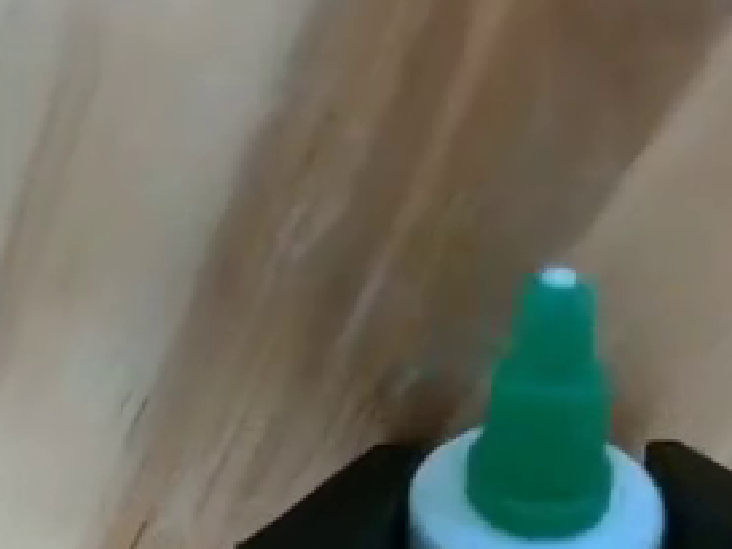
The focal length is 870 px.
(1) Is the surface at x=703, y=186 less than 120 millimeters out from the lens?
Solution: Yes
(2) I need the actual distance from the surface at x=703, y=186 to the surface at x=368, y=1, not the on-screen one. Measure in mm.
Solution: It comes to 41 millimeters.
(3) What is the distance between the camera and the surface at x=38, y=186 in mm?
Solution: I'd estimate 93 millimeters.
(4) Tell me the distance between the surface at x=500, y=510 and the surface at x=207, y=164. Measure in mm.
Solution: Close to 46 millimeters.
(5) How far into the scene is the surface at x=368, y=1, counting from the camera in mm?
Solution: Close to 84 millimeters.
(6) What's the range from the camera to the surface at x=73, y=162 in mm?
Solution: Maybe 91 millimeters.
